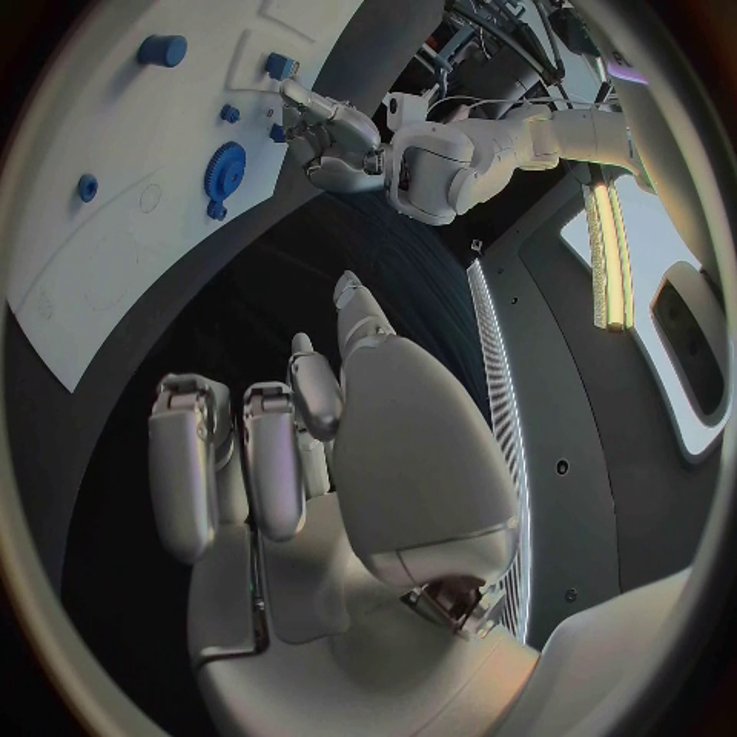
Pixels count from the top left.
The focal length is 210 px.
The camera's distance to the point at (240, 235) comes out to 0.312m.
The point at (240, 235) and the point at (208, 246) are 0.090m apart.
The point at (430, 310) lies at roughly 1.426m from the camera.
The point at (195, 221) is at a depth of 0.178m.
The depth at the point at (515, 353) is 1.506m.
